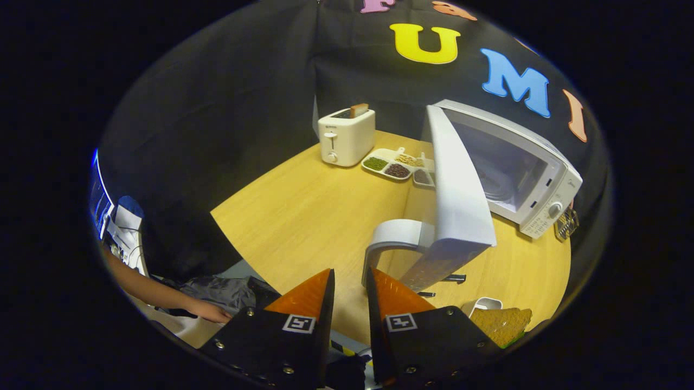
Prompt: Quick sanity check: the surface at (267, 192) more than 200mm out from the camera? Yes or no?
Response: Yes.

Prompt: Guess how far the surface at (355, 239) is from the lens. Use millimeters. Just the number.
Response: 335

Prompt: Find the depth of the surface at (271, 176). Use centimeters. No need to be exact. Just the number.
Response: 54

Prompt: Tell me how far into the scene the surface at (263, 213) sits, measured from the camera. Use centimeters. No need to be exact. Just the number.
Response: 41

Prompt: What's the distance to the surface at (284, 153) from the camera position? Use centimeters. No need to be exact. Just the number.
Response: 88

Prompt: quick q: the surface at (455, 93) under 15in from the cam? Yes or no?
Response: No.

